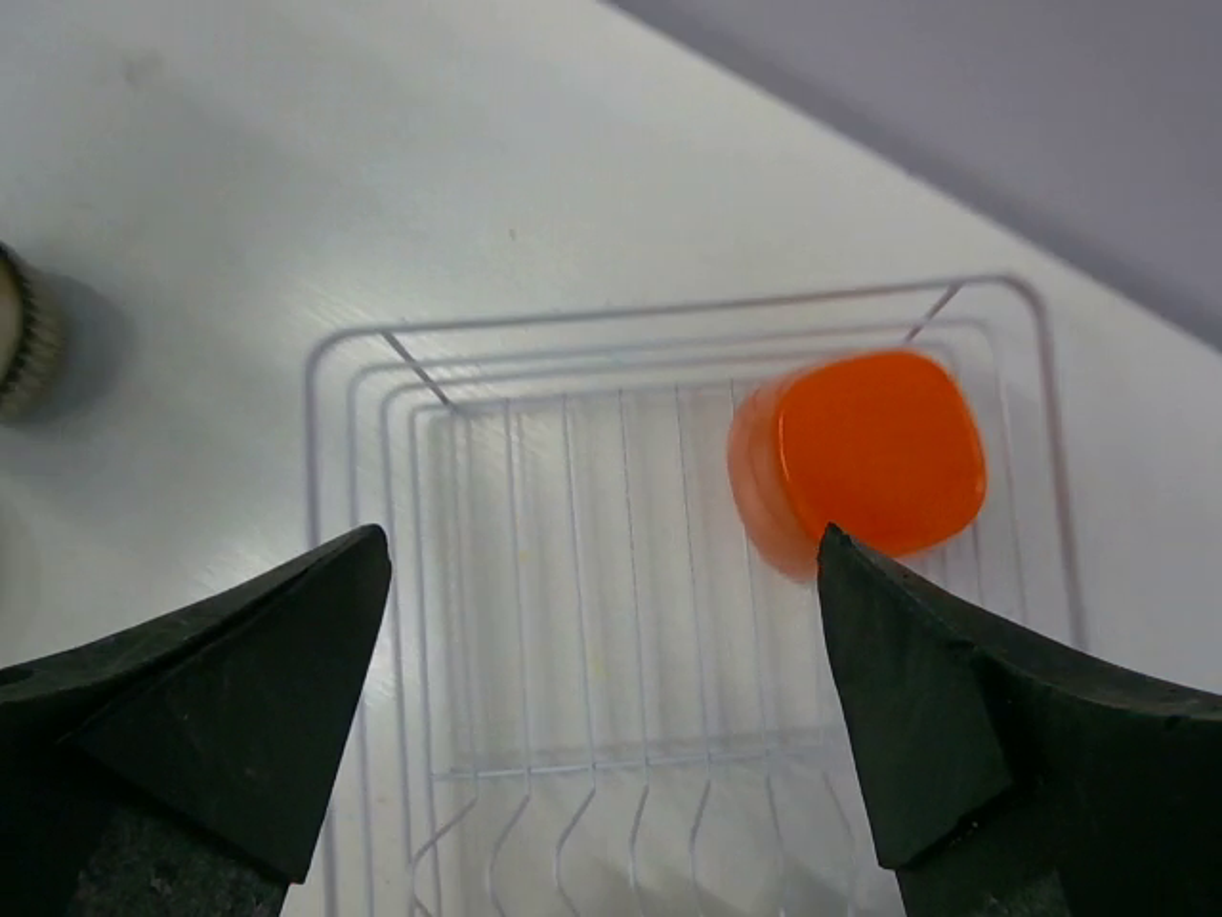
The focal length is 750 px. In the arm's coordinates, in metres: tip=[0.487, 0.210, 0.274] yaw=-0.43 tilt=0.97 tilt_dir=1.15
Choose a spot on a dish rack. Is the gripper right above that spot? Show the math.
Dish rack: pixel (600, 726)
Where the gripper would land: (631, 536)
Error right in the picture ≈ -0.017 m
Error up in the picture ≈ -0.102 m
Picture right, in the arm's axes = (cos(yaw), sin(yaw)) = (cos(-0.43), sin(-0.43)) = (0.909, -0.417)
Picture up, in the arm's axes = (-sin(yaw), cos(yaw)) = (0.417, 0.909)
Move = error right × picture right + error up × picture up = -0.017 × (0.909, -0.417) + (-0.102) × (0.417, 0.909) = (-0.058, -0.086) m
Target = tip + move = (0.487, 0.210) + (-0.058, -0.086) = (0.429, 0.124) m
Distance to move = √((-0.058)² + (-0.086)²) = 0.104 m
Lined up (within 0.02 m)? 0.104 ≥ 0.02, so no
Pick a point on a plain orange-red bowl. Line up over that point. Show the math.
Plain orange-red bowl: pixel (863, 444)
Where the gripper would land: (631, 536)
Error right in the picture ≈ 0.099 m
Error up in the picture ≈ 0.038 m
Picture right, in the arm's axes = (cos(yaw), sin(yaw)) = (cos(-0.43), sin(-0.43)) = (0.909, -0.417)
Picture up, in the arm's axes = (-sin(yaw), cos(yaw)) = (0.417, 0.909)
Move = error right × picture right + error up × picture up = 0.099 × (0.909, -0.417) + 0.038 × (0.417, 0.909) = (0.106, -0.007) m
Target = tip + move = (0.487, 0.210) + (0.106, -0.007) = (0.593, 0.203) m
Distance to move = √(0.106² + (-0.007)²) = 0.106 m
Lined up to begin with (within 0.02 m)? 0.106 ≥ 0.02, so no
